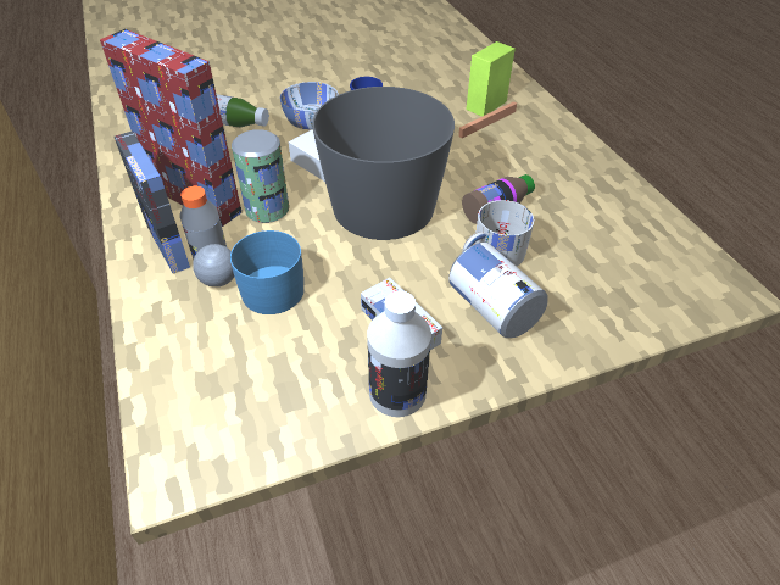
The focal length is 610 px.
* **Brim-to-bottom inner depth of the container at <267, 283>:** 6.2 cm
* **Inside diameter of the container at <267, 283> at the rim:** 8.5 cm
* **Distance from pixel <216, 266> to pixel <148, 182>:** 12.9 cm
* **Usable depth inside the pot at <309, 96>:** 3.9 cm
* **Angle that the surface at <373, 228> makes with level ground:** 81 deg
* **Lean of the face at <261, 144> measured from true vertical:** 89 deg
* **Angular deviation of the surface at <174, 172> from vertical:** 0 deg
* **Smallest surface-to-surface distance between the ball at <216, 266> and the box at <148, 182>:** 2.3 cm
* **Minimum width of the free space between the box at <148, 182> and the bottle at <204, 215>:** 0.9 cm
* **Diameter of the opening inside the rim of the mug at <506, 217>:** 7.2 cm
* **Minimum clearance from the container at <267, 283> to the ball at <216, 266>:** 0.6 cm
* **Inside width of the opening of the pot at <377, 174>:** 18.8 cm
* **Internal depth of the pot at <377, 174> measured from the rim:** 14.4 cm
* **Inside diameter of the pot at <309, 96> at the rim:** 10.1 cm
